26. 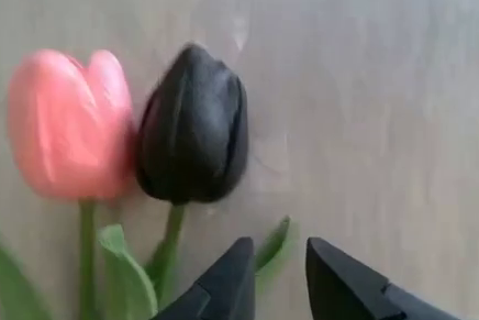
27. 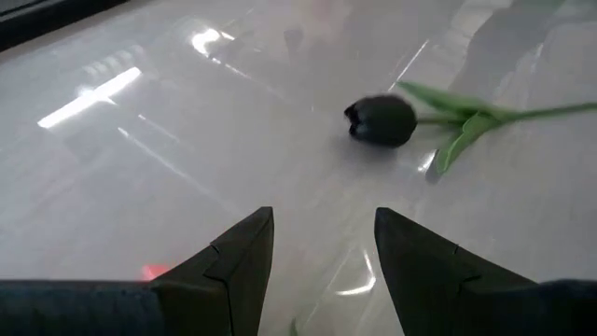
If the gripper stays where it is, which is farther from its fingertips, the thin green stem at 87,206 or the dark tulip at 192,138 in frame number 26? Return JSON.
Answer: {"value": "thin green stem"}
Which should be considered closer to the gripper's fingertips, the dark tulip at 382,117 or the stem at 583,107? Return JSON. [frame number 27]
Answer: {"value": "dark tulip"}
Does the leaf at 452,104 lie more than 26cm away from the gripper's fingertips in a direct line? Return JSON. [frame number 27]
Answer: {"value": false}
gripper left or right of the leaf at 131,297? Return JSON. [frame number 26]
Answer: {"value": "right"}
